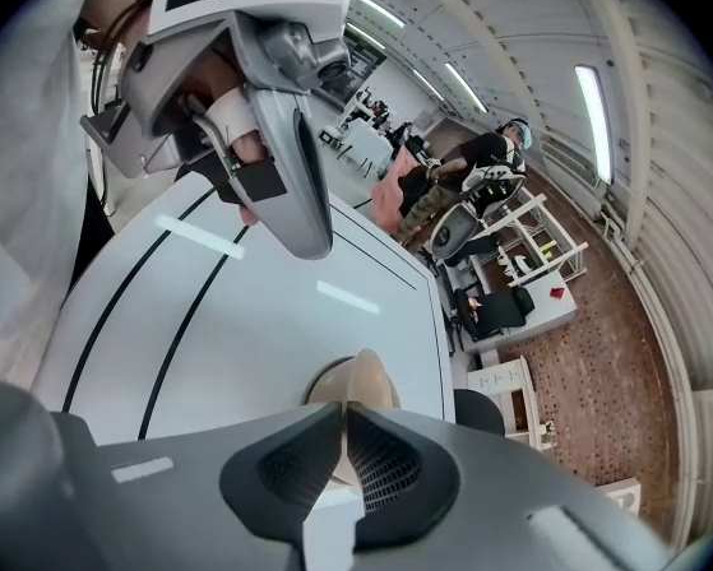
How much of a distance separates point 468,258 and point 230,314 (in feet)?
11.992

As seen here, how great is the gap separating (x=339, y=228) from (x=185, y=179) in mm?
285

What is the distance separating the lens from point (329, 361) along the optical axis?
22.7cm

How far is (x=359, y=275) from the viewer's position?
1.149 feet

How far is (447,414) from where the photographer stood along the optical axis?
12.49 inches

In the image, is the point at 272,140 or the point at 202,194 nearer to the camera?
the point at 272,140

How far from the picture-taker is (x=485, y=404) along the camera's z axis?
55.0 cm

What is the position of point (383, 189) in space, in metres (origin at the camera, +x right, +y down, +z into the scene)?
(0.277, -0.985, 1.879)

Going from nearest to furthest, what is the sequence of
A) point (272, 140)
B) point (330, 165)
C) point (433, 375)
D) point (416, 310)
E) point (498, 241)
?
point (272, 140) → point (433, 375) → point (416, 310) → point (498, 241) → point (330, 165)

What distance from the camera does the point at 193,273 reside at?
0.172 metres

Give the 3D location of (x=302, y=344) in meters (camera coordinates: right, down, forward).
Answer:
(-0.064, 0.070, 0.216)

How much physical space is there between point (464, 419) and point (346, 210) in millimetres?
771

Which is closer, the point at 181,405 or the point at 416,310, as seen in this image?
the point at 181,405

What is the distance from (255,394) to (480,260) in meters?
3.520

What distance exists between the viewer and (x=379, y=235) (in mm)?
477

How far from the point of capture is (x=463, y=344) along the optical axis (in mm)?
2326

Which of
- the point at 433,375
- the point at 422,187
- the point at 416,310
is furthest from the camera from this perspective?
the point at 422,187

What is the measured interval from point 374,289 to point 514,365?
7.866ft

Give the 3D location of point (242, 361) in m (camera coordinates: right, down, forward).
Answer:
(-0.114, 0.075, 0.165)

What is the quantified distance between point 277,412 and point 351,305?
0.185 m

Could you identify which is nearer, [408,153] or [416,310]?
[416,310]

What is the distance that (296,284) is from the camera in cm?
25.4

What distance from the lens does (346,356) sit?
0.246 metres
